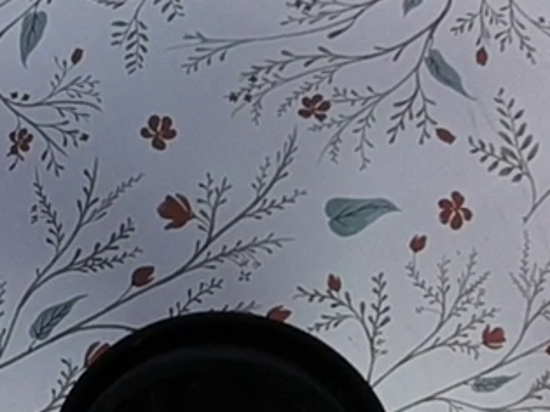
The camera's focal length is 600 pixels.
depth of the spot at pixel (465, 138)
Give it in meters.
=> I'd say 0.274 meters.
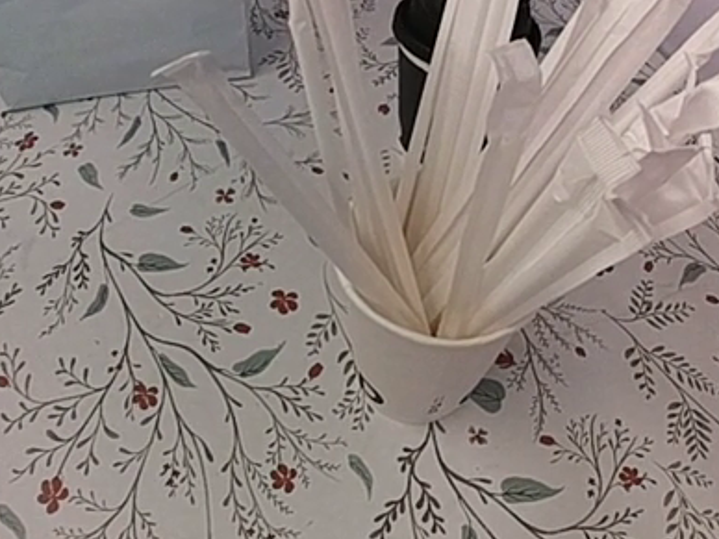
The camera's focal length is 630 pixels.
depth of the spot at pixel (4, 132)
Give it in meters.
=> I'd say 0.444 meters.
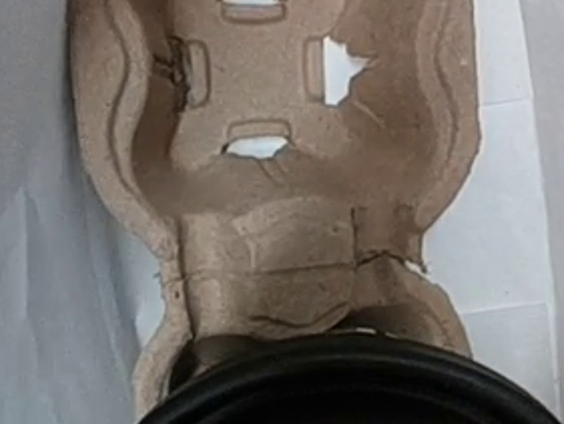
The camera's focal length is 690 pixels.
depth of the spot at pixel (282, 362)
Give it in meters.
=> I'd say 0.085 meters.
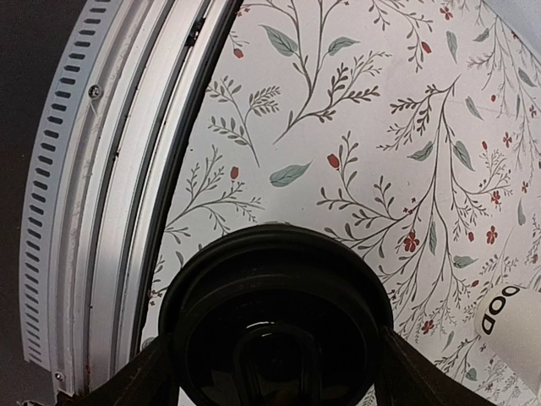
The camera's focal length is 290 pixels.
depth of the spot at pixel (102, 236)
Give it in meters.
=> I'd say 0.195 meters.
